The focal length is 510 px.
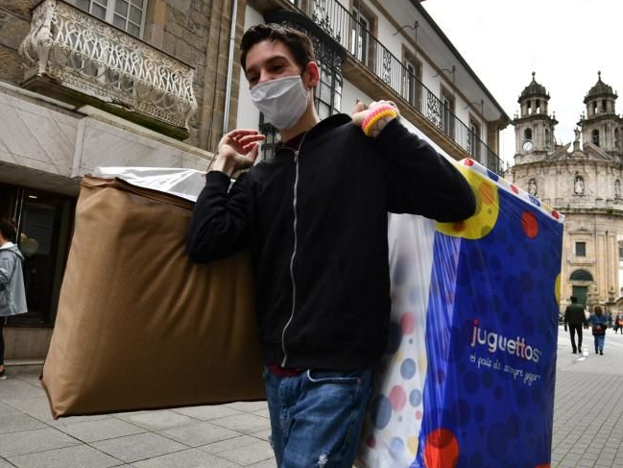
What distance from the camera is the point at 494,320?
5.12 ft

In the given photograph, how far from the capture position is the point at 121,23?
9.27m

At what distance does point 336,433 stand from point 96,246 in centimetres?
84

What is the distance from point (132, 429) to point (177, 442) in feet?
2.04

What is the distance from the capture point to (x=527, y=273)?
67.6 inches

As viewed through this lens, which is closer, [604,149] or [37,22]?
[37,22]

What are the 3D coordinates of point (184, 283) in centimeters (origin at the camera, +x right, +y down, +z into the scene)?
(-38, 15, 154)

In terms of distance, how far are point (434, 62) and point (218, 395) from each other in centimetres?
1947

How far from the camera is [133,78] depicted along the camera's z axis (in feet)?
27.7

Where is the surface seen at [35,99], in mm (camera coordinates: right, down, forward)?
(-4043, -1968, 7650)

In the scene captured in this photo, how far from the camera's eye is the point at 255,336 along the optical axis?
1706 mm

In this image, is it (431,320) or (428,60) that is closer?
(431,320)

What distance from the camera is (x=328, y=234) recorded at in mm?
1521

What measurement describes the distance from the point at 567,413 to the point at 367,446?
21.6 ft

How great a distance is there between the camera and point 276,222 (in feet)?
5.25

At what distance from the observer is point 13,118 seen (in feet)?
24.0

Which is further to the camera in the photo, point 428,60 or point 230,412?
point 428,60

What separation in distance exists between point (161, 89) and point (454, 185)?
828 centimetres

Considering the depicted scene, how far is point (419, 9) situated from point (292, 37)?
16.6 m

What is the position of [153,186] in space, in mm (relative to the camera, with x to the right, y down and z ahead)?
(-481, -142, 1568)

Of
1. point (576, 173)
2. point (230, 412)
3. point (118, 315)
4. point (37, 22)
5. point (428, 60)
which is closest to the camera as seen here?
point (118, 315)

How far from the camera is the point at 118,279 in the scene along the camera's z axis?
4.63 ft

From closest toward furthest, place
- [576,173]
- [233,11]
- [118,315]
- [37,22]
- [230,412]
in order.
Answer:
1. [118,315]
2. [230,412]
3. [37,22]
4. [233,11]
5. [576,173]
